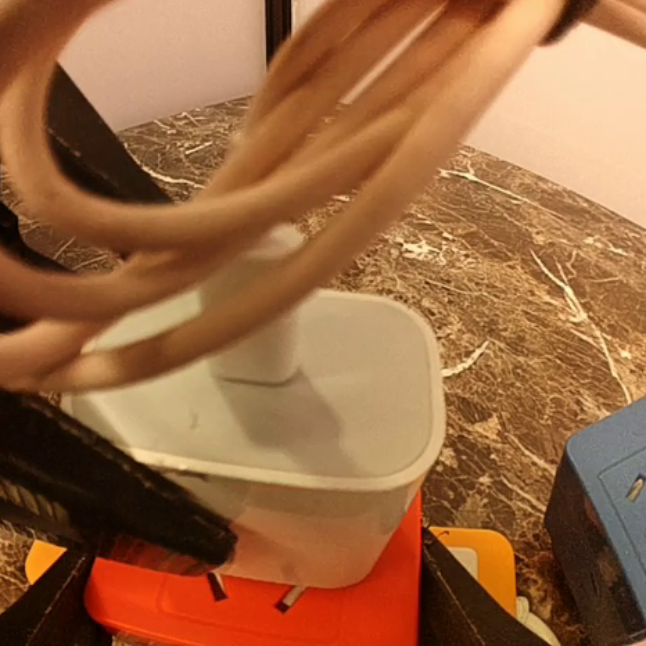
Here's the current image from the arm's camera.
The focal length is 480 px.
The gripper, to aim squarely at the white plug @ (311,424), must move in the image up.
The arm's lateral step to align the jaws with the white plug @ (311,424) is 0.6 cm right.
Measured against the claw, the orange socket @ (338,612) lies right.
Measured from the camera, the orange socket @ (338,612) is 6.6 cm away.
